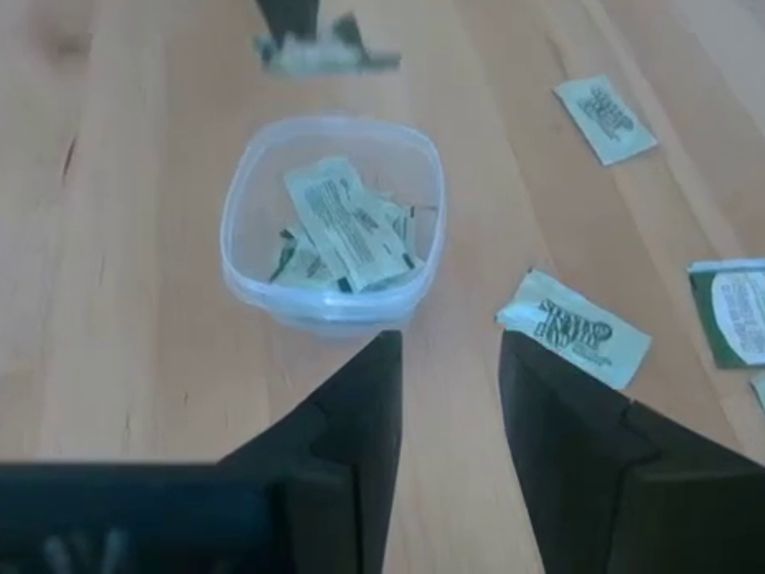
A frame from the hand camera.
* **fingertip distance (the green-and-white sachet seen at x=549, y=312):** 145 mm
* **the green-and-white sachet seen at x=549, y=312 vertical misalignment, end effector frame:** 45 mm down
